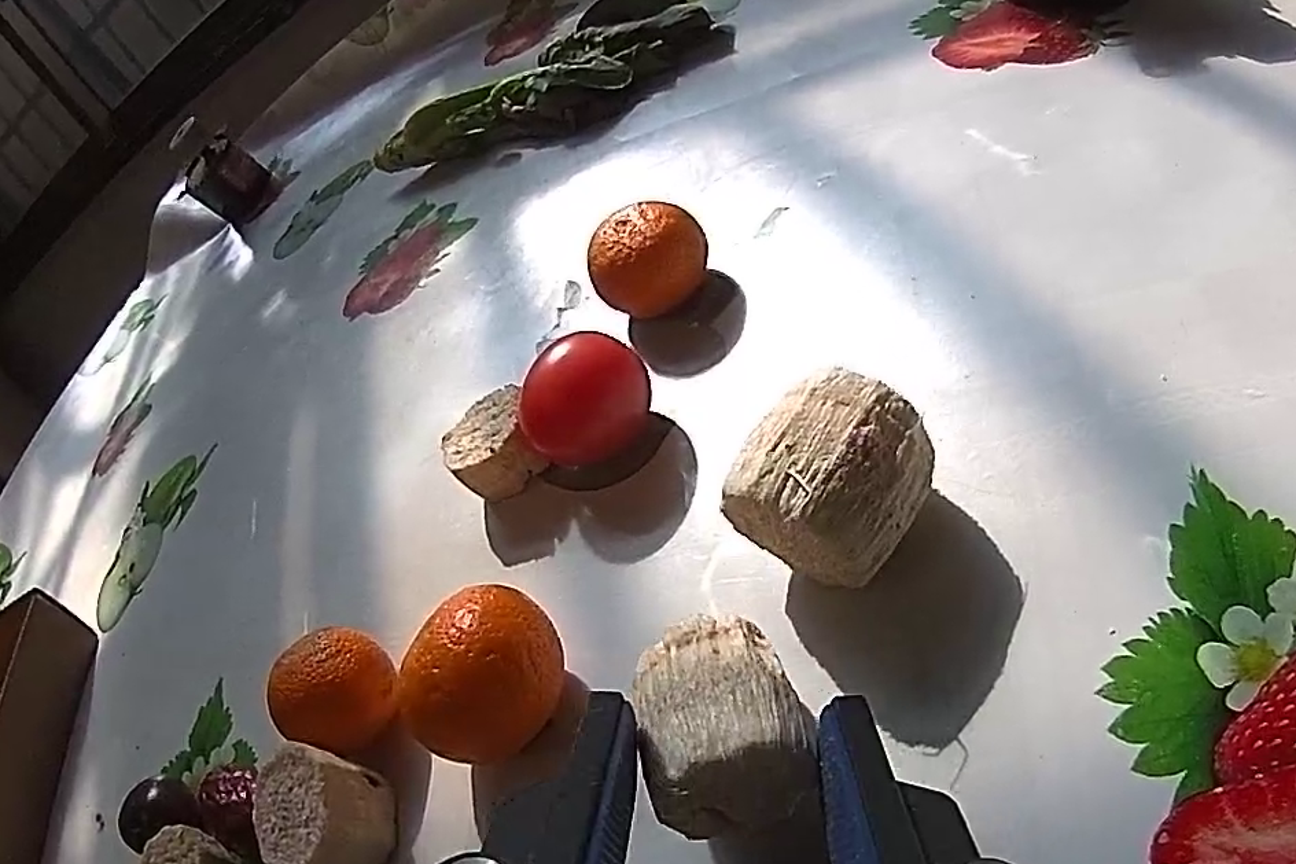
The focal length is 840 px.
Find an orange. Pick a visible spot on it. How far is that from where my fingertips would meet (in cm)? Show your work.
Where the fingertips would meet: pixel (724, 730), depth ≈ 12.9 cm
Orange: pixel (482, 668), depth ≈ 14.6 cm
Forward = object depth - fingertip depth = 14.6 - 12.9 = 1.7 cm
Right of the fingertips ≈ -4.3 cm
Down from the fingertips ≈ -0.6 cm
Straight-line distance = sqrt(forward^2 + right^2 + down^2) = sqrt(1.7^2 + (-4.3)^2 + (-0.6)^2) = 4.7 cm
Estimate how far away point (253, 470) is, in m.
0.29
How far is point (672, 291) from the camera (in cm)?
21.6
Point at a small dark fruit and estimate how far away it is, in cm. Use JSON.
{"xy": [162, 805], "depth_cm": 18.3}
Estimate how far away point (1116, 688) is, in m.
0.12
